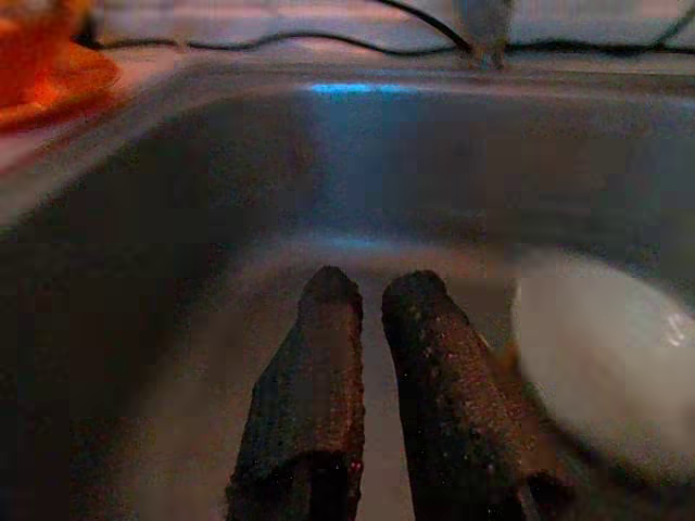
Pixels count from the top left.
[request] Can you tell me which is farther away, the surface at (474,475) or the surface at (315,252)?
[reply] the surface at (315,252)
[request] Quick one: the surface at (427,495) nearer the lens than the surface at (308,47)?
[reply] yes
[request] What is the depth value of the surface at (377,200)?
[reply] ~39.1 cm
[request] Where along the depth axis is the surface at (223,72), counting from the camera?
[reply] ~37.2 cm
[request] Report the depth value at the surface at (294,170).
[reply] ~37.4 cm
